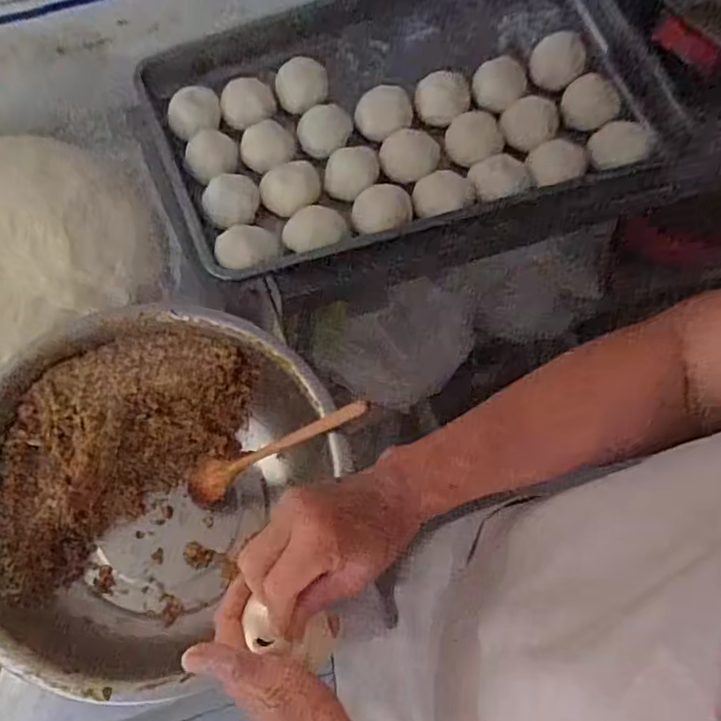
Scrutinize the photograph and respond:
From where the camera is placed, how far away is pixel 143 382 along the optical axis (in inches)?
24.29

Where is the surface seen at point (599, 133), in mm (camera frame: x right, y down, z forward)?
(284, -267, 866)

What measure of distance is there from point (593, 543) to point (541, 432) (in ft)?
0.327

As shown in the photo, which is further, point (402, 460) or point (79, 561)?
point (79, 561)

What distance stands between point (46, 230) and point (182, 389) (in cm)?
25.9

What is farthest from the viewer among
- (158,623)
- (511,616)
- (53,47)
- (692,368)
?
(53,47)

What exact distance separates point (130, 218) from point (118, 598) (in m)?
0.454

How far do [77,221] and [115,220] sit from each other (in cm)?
5.0

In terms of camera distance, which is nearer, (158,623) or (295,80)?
(158,623)

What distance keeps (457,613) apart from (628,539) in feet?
0.587

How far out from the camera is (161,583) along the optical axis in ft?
1.992

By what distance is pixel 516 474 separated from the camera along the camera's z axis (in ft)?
1.366

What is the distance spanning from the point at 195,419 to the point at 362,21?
2.037ft

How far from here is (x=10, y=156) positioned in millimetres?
769

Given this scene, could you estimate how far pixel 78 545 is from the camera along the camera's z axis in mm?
605

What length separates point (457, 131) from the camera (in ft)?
2.892

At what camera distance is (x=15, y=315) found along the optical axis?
658 mm

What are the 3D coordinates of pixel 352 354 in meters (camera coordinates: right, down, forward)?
(-0.018, -0.001, 1.002)

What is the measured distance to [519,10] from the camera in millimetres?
990

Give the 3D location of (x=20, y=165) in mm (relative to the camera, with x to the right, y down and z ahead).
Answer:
(-414, -232, 747)

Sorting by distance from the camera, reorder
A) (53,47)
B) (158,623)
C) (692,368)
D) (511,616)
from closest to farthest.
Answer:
(511,616) < (692,368) < (158,623) < (53,47)

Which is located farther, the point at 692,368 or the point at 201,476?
the point at 201,476

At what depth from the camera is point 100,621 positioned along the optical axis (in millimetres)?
576
